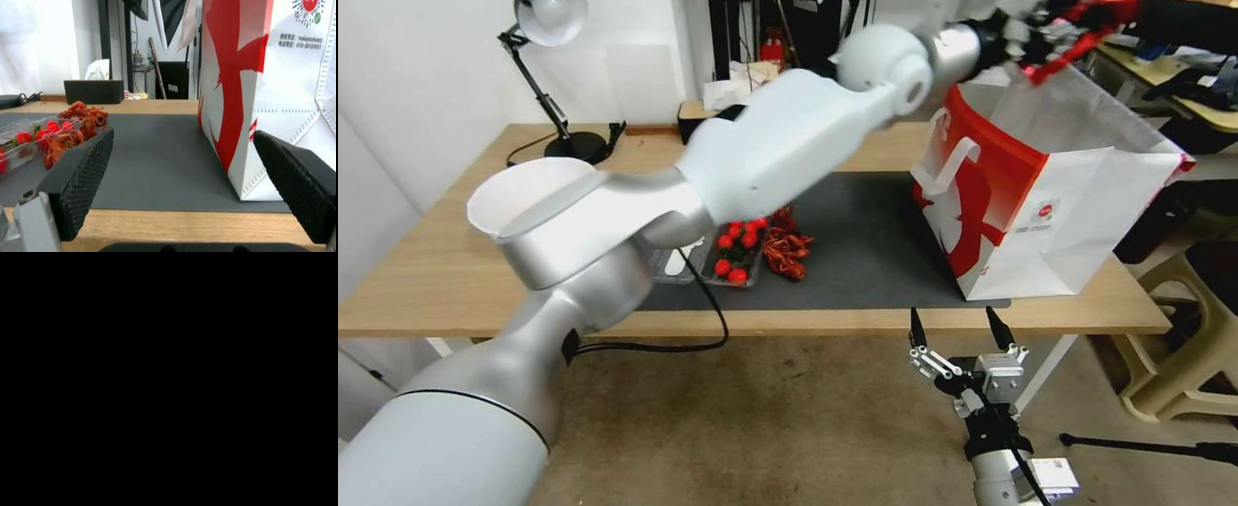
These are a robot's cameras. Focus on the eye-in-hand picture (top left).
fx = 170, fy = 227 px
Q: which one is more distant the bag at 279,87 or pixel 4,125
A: Pixel 4,125
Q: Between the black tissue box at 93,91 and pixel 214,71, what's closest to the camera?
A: Pixel 214,71
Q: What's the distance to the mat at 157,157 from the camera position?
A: 344 millimetres
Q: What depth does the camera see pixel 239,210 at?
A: 221 millimetres
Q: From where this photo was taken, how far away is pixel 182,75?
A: 2652 millimetres
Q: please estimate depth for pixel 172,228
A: 200 millimetres
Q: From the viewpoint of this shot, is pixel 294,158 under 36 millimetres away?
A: No
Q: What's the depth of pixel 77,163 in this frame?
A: 83 millimetres
